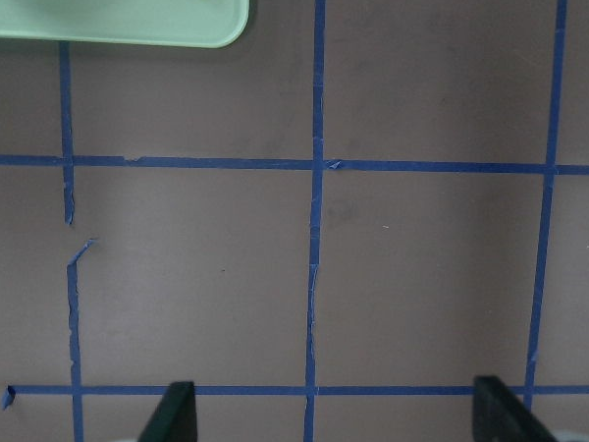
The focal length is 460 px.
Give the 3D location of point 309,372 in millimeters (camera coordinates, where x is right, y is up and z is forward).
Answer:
(16, -160, 480)

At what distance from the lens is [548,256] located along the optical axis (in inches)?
18.60

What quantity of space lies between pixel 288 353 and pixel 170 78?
0.299 meters

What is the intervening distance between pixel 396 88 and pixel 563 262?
0.253m

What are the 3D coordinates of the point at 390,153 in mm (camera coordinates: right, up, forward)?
(95, 67, 453)

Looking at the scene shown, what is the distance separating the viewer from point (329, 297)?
1.543ft

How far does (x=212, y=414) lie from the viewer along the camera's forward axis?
483mm

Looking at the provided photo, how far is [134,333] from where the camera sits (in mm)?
468

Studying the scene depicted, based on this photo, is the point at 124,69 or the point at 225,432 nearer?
the point at 124,69

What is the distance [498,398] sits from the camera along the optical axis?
5.01 inches

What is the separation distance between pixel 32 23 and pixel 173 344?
1.103 feet

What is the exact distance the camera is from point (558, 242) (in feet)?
1.546

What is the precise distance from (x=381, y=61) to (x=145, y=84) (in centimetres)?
22.7

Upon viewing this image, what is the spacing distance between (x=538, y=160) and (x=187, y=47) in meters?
0.364

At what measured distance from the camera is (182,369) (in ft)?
1.558

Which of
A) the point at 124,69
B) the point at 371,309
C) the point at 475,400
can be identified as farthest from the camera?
the point at 371,309

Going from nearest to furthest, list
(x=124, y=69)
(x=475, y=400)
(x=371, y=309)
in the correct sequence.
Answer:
(x=475, y=400), (x=124, y=69), (x=371, y=309)

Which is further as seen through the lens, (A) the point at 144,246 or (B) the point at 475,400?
(A) the point at 144,246

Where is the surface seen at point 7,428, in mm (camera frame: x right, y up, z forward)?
(-303, -219, 477)

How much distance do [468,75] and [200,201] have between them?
0.955 feet

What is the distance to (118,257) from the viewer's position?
0.457 m

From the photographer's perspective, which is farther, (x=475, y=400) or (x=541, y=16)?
(x=541, y=16)

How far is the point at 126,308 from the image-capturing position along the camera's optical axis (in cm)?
46.4
